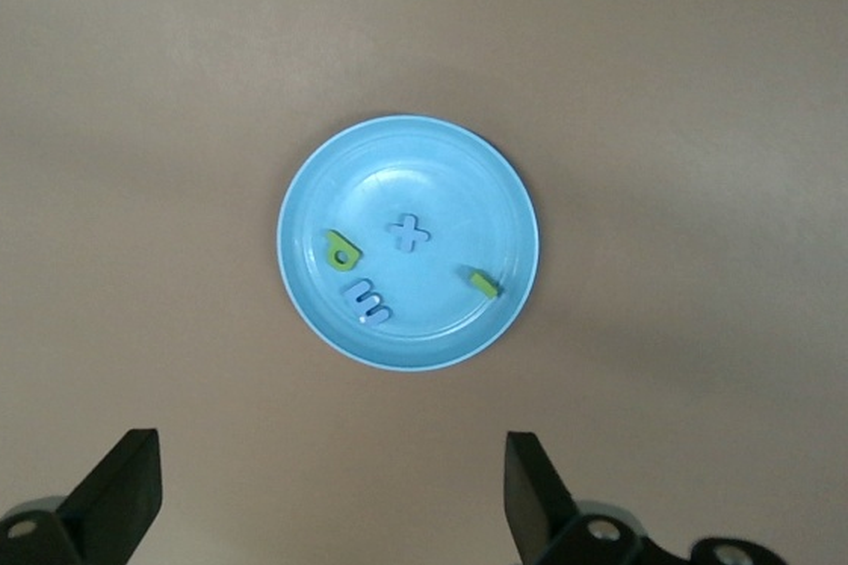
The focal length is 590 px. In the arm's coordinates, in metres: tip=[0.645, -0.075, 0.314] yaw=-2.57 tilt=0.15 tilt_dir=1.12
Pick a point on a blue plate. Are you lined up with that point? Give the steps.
Blue plate: pixel (410, 233)
Spot straight below the gripper: (407, 256)
Offset right in the picture ~ 0.002 m
Offset up in the picture ~ 0.019 m
Picture right, in the arm's axes = (cos(yaw), sin(yaw)) = (cos(-2.57), sin(-2.57)) = (-0.841, -0.541)
Picture up, in the arm's axes = (-sin(yaw), cos(yaw)) = (0.541, -0.841)
Move = offset right * picture right + offset up * picture up = 0.002 * (-0.841, -0.541) + 0.019 * (0.541, -0.841) = (0.009, -0.017) m
Goal = tip + move = (0.645, -0.075) + (0.009, -0.017) = (0.654, -0.092) m
Length of the move = sqrt(0.009**2 + (-0.017)**2) = 0.019 m
Lined up (within 0.02 m)? 0.019 < 0.02, so yes
